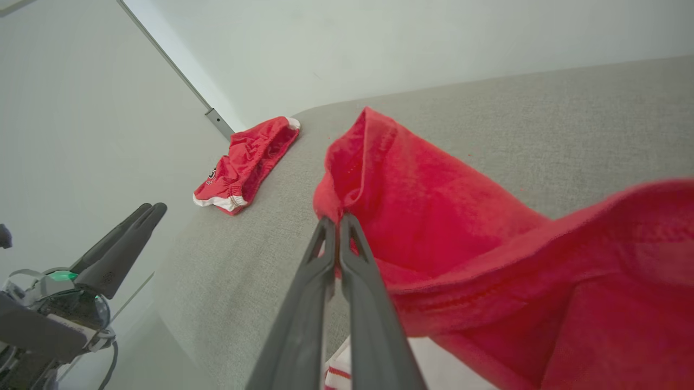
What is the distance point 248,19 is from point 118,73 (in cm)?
50.3

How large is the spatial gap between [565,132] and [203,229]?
1.648 ft

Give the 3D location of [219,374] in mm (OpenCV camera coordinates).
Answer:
(-134, 164, 268)

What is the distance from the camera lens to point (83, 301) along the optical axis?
0.199m

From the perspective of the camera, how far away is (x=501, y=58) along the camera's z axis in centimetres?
46.4

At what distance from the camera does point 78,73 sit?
764 millimetres

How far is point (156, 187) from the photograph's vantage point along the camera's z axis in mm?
969

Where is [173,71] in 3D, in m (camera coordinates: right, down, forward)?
(-0.643, -0.529, 0.947)

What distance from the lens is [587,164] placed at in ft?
0.654

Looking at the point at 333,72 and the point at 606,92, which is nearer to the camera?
the point at 606,92

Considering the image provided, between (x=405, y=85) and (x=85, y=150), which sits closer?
(x=405, y=85)

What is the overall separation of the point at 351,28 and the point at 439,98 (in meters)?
0.351

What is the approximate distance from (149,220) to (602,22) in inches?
24.74

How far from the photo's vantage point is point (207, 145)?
1.074m

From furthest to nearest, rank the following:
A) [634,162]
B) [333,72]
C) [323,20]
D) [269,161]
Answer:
[333,72] → [323,20] → [269,161] → [634,162]

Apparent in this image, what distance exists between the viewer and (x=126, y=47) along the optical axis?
2.744 ft

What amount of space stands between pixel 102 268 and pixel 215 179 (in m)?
0.300

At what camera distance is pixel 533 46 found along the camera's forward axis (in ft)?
1.397

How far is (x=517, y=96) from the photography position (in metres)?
0.294

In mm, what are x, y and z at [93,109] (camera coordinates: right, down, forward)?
(-813, -339, 805)

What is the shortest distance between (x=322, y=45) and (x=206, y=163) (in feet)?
2.322

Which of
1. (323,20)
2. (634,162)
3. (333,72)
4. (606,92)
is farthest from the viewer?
(333,72)
